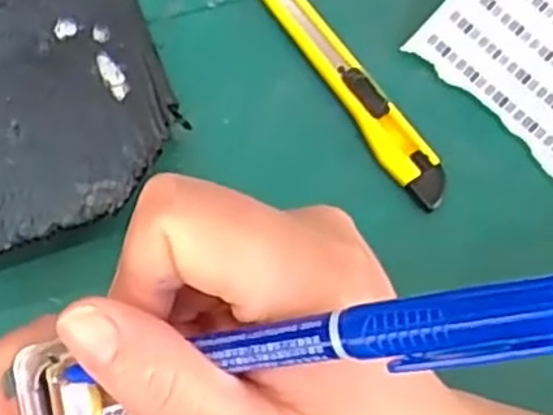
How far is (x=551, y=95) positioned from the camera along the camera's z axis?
35.4 centimetres

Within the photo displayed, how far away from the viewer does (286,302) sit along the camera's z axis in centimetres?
17.9

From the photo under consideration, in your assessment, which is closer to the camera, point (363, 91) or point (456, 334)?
point (456, 334)

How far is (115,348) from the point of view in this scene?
0.17 meters

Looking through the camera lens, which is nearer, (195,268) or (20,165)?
(195,268)

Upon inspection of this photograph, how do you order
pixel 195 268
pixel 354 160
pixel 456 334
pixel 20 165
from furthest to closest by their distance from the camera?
pixel 354 160 → pixel 20 165 → pixel 195 268 → pixel 456 334

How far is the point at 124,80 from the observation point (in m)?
0.32

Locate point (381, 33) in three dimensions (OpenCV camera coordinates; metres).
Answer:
(0.045, -0.075, 0.369)

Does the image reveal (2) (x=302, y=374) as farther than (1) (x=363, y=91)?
No

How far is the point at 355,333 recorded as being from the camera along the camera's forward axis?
166 millimetres

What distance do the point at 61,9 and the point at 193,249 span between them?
0.652 ft

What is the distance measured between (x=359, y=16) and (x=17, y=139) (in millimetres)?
159

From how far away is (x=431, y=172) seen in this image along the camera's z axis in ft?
1.11

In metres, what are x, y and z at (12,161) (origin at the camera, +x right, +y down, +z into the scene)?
(-0.099, -0.017, 0.304)

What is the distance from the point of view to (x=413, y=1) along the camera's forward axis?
0.38 m

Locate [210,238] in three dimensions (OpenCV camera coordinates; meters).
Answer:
(-0.014, 0.007, 0.178)

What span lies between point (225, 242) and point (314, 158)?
0.17m

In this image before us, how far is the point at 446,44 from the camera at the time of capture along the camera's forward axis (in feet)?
1.18

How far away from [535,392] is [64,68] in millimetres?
223

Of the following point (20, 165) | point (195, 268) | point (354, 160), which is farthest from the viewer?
point (354, 160)

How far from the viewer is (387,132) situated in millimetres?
342

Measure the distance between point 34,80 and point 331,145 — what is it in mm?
122

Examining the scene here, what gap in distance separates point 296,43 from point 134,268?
195 millimetres
